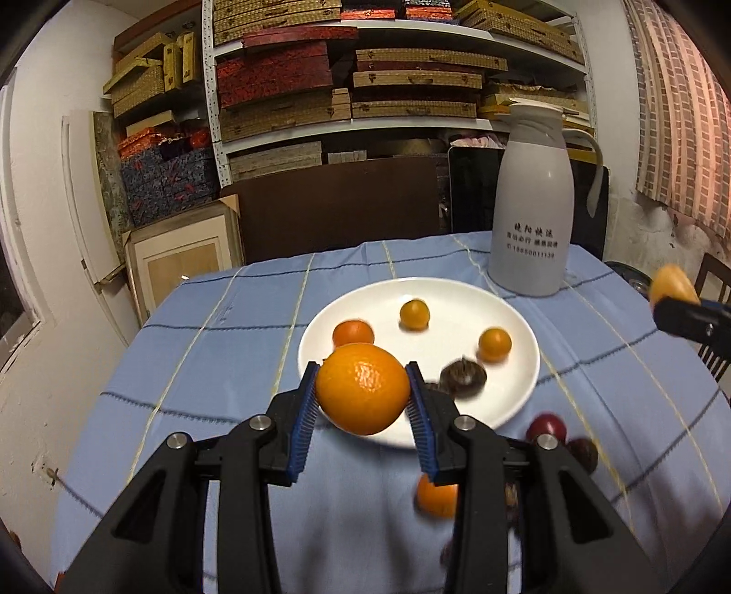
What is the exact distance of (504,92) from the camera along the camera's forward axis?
37.86 inches

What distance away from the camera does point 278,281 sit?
1.661ft

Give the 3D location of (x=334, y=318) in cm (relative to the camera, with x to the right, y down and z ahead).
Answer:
(-3.3, 2.2, 35.2)

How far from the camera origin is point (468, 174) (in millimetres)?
1029

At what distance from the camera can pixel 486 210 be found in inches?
43.74

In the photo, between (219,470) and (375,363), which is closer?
(219,470)

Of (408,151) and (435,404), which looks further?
(408,151)

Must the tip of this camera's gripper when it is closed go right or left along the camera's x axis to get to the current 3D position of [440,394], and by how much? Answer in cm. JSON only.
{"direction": "right", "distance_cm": 3.0}

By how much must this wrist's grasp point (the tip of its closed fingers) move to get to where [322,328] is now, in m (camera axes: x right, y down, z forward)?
(-0.046, -0.002, 0.202)

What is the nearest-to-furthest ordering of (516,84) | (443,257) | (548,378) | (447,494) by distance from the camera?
(447,494) → (548,378) → (443,257) → (516,84)

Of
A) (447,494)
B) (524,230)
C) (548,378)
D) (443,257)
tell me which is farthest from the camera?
(443,257)

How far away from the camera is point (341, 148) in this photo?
3.465ft

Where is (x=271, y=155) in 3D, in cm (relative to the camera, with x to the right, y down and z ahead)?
(-37.0, -60.2, 100.9)

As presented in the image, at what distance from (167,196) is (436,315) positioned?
52.36 inches

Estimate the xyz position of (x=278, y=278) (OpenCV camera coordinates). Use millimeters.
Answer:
(-157, -41, 514)

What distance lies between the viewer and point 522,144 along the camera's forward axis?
0.31 meters

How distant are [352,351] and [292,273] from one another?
44.7 cm

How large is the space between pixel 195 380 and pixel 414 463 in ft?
0.90

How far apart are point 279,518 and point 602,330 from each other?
1.493ft

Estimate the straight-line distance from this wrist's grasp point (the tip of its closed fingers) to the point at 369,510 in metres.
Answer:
0.13

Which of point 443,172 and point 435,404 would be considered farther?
point 443,172

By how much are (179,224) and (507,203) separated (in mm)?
1198

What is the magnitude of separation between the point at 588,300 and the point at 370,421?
460mm

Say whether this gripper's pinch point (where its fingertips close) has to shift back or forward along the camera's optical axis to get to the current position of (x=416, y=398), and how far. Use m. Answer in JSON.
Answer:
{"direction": "back", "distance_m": 0.032}

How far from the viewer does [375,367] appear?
0.332 ft

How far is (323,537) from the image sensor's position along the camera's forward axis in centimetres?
15.4

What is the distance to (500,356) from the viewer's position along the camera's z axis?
267 millimetres
